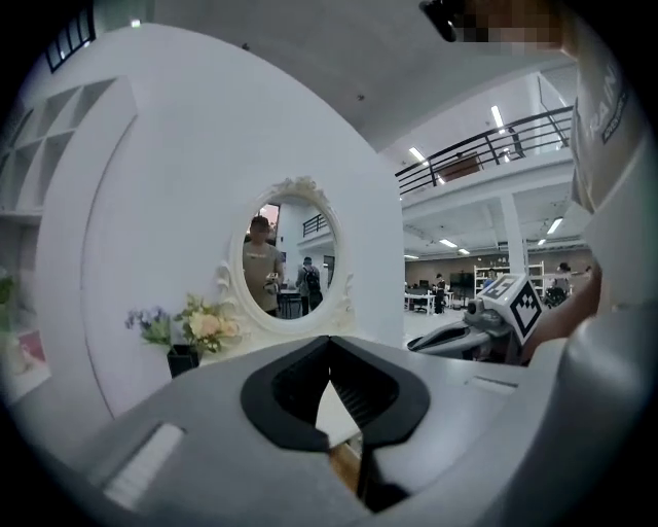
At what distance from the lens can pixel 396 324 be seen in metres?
1.082

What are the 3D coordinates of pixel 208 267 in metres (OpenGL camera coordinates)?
(-0.459, -0.022, -0.507)

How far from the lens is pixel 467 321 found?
184mm

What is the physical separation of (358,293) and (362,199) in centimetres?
60.6

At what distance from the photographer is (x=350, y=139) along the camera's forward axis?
3.216ft

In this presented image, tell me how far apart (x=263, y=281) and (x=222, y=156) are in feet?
1.953

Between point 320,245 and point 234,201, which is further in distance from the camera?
point 320,245

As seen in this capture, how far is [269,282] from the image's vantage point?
64.3cm

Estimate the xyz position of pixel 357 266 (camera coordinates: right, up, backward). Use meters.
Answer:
(0.165, -0.027, -0.876)

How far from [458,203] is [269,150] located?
3.024 metres

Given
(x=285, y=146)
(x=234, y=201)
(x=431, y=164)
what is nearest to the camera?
(x=234, y=201)

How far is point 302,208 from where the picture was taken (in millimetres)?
765

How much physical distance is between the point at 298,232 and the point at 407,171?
384.6 centimetres

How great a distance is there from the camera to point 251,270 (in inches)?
23.46

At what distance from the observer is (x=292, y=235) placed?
2.413 feet

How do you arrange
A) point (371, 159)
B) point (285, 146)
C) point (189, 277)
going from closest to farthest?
point (189, 277), point (285, 146), point (371, 159)

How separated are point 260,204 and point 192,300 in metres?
0.455

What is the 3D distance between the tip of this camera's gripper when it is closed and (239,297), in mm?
552

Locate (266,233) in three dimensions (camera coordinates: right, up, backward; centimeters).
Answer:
(-27.1, 12.4, -65.0)

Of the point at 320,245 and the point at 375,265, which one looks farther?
the point at 375,265

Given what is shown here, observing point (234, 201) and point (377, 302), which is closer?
point (234, 201)

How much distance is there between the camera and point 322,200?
76.0 cm

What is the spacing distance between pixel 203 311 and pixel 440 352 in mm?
628

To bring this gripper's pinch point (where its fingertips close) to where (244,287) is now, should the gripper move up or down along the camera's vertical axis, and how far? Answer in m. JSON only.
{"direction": "down", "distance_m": 0.048}

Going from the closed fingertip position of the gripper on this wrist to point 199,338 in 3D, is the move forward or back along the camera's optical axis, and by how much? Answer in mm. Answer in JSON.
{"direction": "forward", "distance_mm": 258}

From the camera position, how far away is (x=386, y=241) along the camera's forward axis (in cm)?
107.6

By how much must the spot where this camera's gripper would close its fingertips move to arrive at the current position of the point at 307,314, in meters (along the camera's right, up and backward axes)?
(-0.108, -0.205, -0.618)
